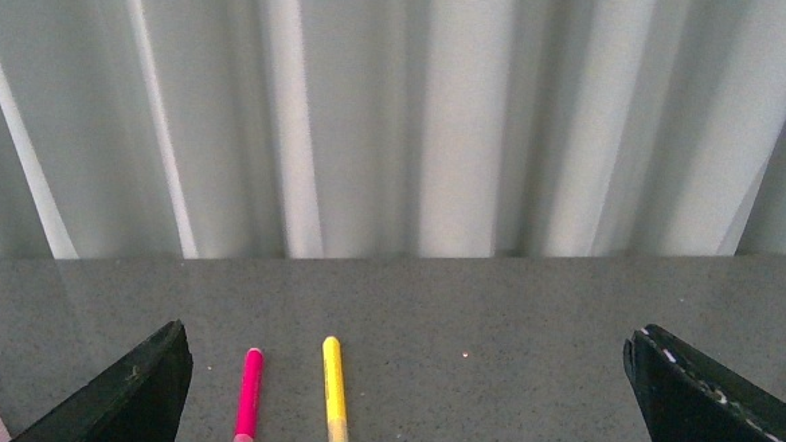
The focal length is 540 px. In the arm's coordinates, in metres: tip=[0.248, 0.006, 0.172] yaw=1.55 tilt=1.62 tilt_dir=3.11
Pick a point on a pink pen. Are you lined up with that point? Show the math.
Pink pen: pixel (247, 414)
Where the gripper would land if lowered straight down: below the image
Gap right in the image ≈ -0.103 m
Gap up in the image ≈ 0.235 m
Image right, in the arm's axes = (cos(yaw), sin(yaw)) = (cos(1.55), sin(1.55)) = (0.021, 1.000)
Image up, in the arm's axes = (-sin(yaw), cos(yaw)) = (-1.000, 0.021)
Move = gap right × image right + gap up × image up = -0.103 × (0.021, 1.000) + 0.235 × (-1.000, 0.021) = (-0.237, -0.098) m
Target = tip + move = (0.248, 0.006) + (-0.237, -0.098) = (0.011, -0.092) m
Distance to move = √((-0.237)² + (-0.098)²) = 0.256 m
Lined up (within 0.02 m)? 0.256 ≥ 0.02, so no
